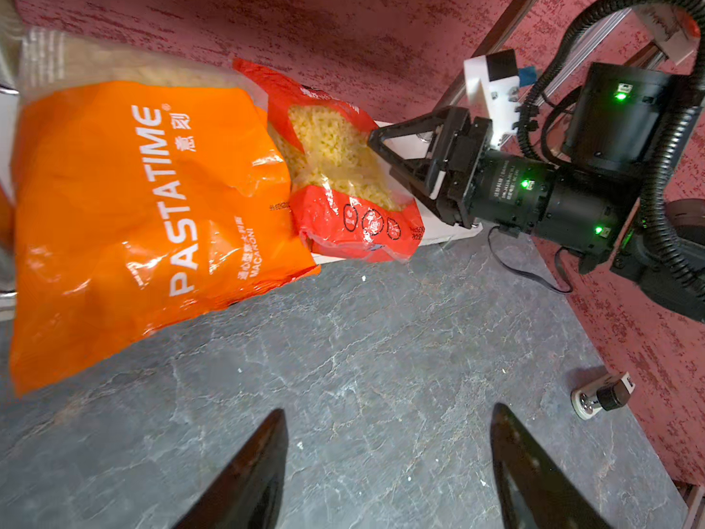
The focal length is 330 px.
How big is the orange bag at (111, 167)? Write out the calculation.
Real size ≈ 21.2 cm
Edges: (64, 35), (168, 325)
Size in the image = √((168 - 64)² + (325 - 35)²) = 308 px
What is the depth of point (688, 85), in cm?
17.8
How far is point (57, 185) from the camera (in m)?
0.170
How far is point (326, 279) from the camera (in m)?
0.381
